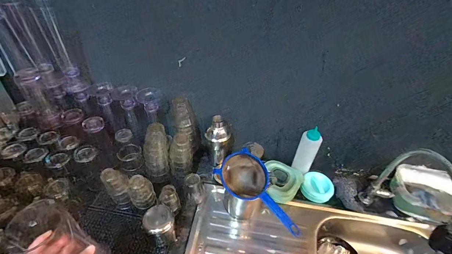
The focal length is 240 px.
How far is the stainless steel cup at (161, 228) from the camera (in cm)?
62.0
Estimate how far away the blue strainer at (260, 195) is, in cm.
65.8
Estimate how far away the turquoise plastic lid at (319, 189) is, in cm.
78.4
